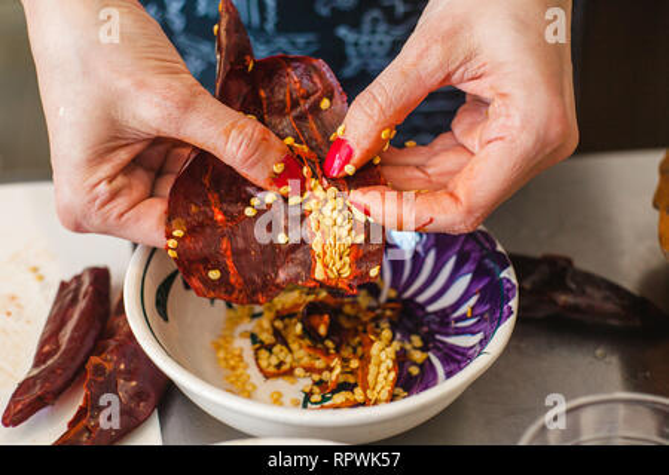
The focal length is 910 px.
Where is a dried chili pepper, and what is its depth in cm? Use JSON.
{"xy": [116, 382], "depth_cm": 39.0}
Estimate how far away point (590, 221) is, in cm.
51.4
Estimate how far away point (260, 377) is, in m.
0.410
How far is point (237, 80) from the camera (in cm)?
40.5
